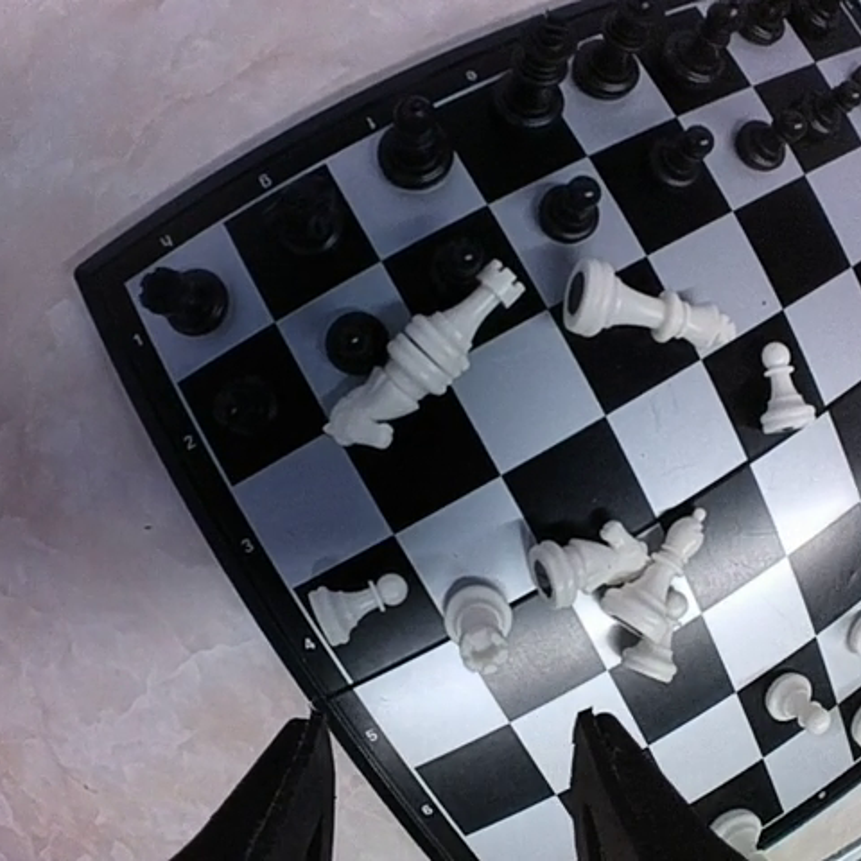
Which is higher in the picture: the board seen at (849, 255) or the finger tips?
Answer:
the board seen at (849, 255)
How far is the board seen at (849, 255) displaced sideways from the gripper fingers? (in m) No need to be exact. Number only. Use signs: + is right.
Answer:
+0.12
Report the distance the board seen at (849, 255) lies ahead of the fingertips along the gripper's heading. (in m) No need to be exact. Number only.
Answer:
0.11
